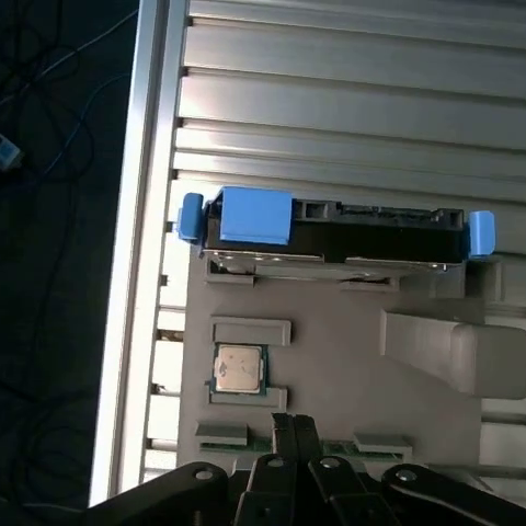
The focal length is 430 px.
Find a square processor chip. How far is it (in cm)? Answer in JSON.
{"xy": [238, 364], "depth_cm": 30.2}
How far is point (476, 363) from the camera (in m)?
0.17
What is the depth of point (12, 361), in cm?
111.6
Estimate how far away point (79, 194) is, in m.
1.15
